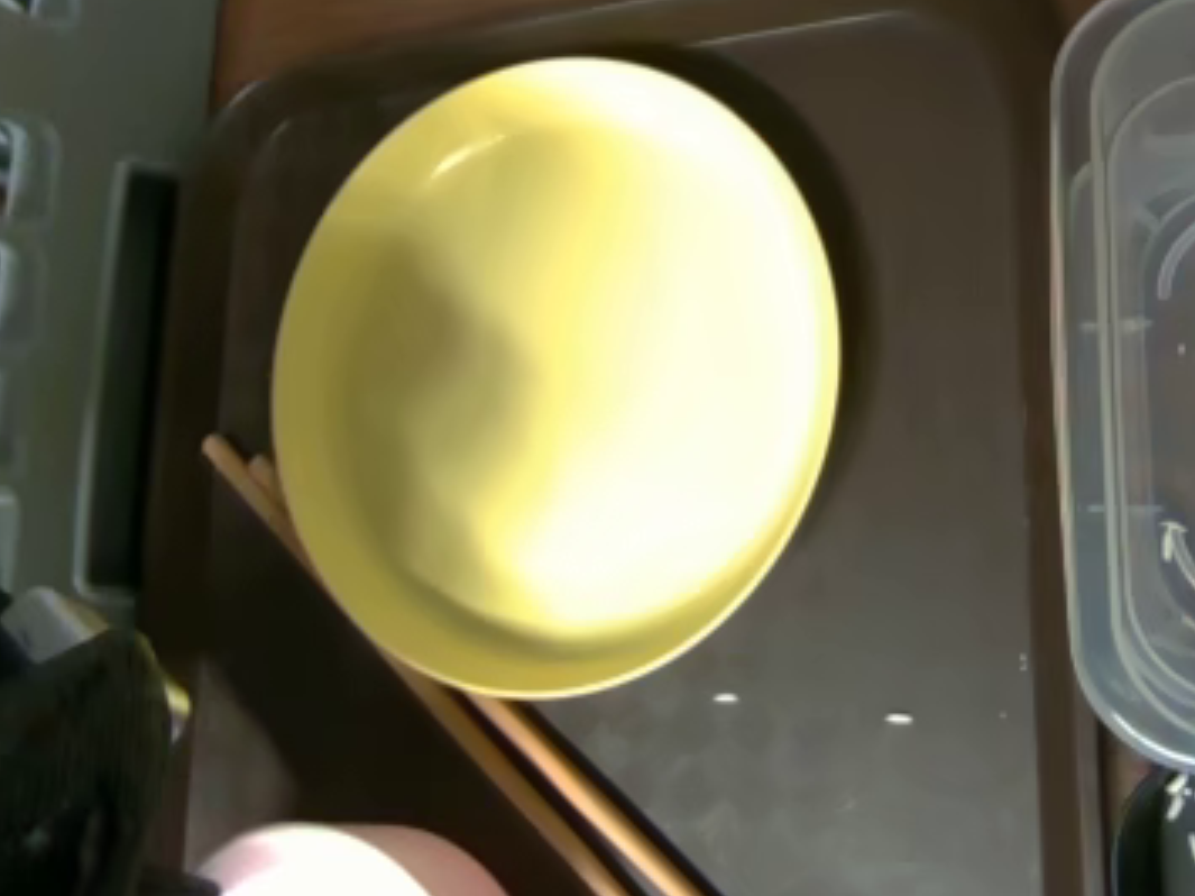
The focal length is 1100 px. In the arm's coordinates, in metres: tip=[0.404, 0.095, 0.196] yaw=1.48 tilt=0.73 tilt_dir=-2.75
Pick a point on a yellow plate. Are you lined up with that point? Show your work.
Yellow plate: pixel (560, 341)
Where the gripper would land if lowered straight down: (993, 620)
Error right in the picture: about -0.126 m
Error up in the picture: about 0.079 m
Picture right, in the arm's axes = (cos(yaw), sin(yaw)) = (cos(1.48), sin(1.48)) = (0.091, 0.996)
Picture up, in the arm's axes = (-sin(yaw), cos(yaw)) = (-0.996, 0.091)
Move = error right * picture right + error up * picture up = -0.126 * (0.091, 0.996) + 0.079 * (-0.996, 0.091) = (-0.090, -0.118) m
Target = tip + move = (0.404, 0.095) + (-0.090, -0.118) = (0.314, -0.023) m
Length of the move = sqrt((-0.090)^2 + (-0.118)^2) = 0.148 m
Lined up (within 0.02 m)? 0.148 >= 0.02, so no
